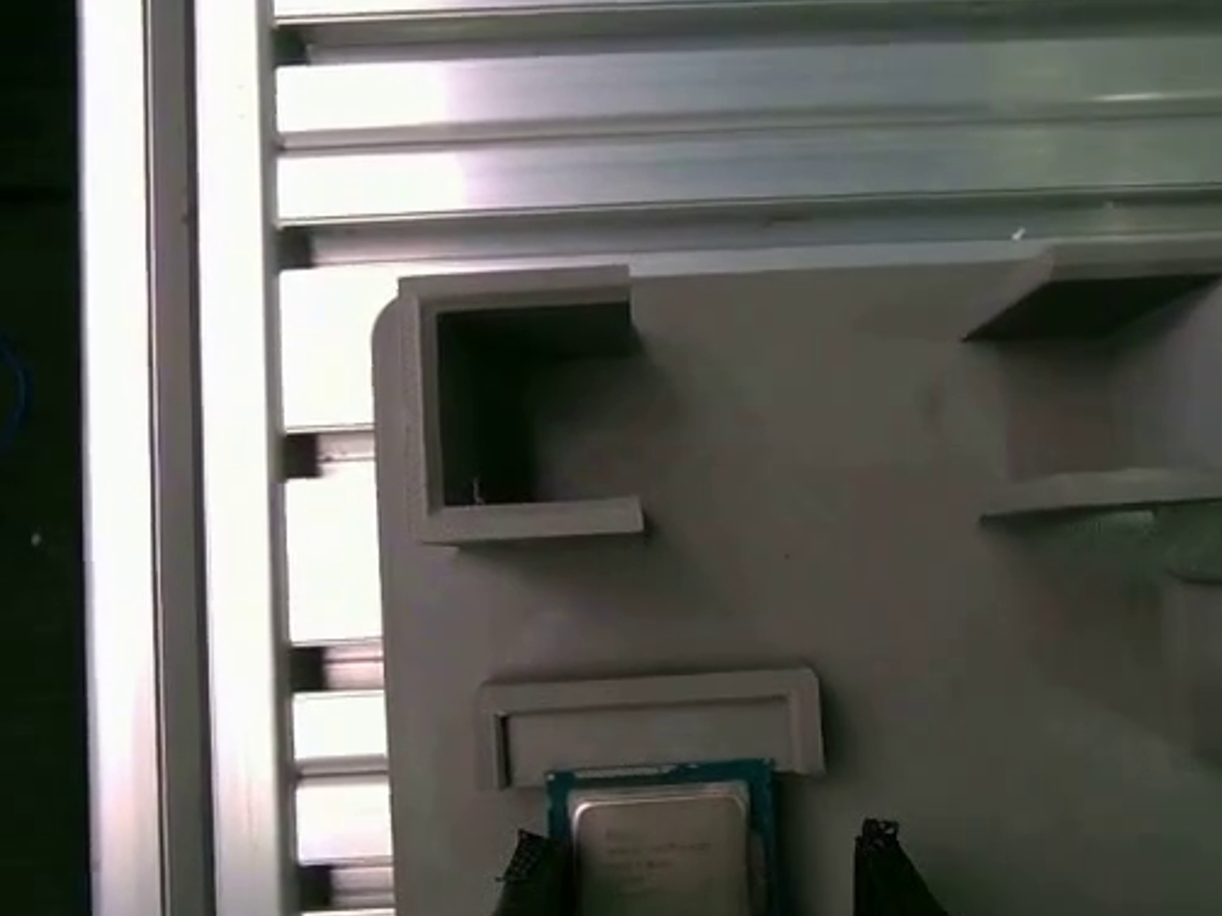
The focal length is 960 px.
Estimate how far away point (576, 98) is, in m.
0.19
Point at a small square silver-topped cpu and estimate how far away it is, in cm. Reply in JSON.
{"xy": [664, 854], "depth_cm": 15.7}
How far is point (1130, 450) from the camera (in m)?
0.17
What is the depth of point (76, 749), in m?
1.00
